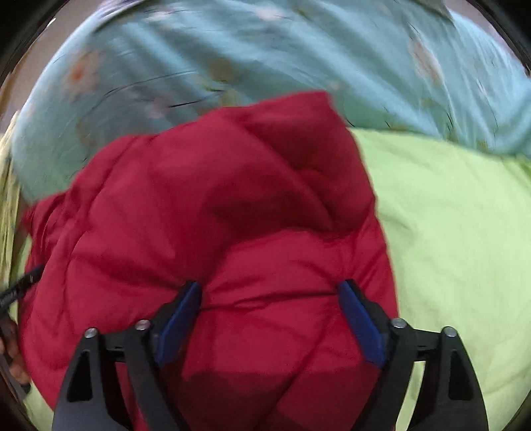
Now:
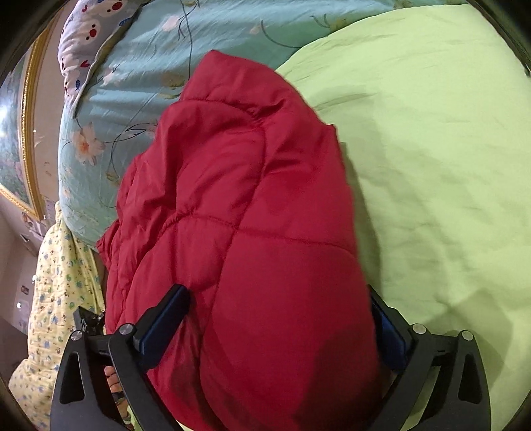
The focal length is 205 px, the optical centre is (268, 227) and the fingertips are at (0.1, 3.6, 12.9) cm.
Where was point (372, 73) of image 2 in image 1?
[413, 203]
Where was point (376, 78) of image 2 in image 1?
[416, 213]
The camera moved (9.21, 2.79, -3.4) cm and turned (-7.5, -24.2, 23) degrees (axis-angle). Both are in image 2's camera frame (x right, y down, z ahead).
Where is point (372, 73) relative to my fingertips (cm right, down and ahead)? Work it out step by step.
Match in image 1: (413, 203)
Lens distortion: too large to triangulate
Depth ≈ 12.9 cm
Right of the camera ≈ 9.4 cm
Down from the camera ≈ -14.0 cm
Offset = (right, down, depth) - fingertips = (9.4, -14.0, 12.9) - (0.1, 3.6, 12.9) = (9.3, -17.6, 0.0) cm
Between the fingers? no
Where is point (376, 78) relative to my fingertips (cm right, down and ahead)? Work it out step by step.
Match in image 1: (416, 213)
Lens distortion: too large to triangulate
Depth ≈ 12.5 cm
Right of the camera ≈ 9.5 cm
Down from the camera ≈ -13.0 cm
Offset = (right, down, depth) - fingertips = (9.5, -13.0, 12.5) - (0.1, 3.6, 12.9) = (9.4, -16.6, -0.4) cm
Between the fingers? no
